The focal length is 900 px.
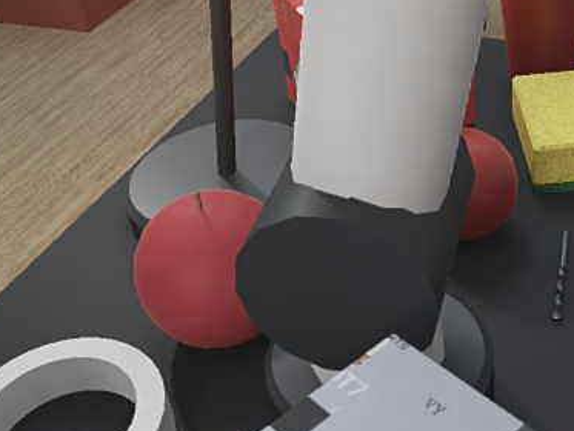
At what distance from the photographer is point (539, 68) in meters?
0.619

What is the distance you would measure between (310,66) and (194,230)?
15.1 cm

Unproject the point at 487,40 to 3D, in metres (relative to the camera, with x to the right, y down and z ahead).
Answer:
(0.157, -0.137, 0.698)

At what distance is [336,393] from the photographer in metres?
0.240

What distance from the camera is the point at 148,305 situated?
0.443 metres

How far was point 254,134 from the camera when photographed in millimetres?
602

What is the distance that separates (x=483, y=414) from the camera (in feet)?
0.746

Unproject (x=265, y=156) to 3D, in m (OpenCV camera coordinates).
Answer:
(-0.014, -0.038, 0.579)

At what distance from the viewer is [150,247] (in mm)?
439

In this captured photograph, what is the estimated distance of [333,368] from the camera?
35.7 cm

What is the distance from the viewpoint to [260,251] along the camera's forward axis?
33.0 cm

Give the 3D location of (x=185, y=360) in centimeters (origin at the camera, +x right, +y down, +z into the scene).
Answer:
(-5.3, 7.5, 46.8)

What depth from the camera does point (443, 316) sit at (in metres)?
0.416
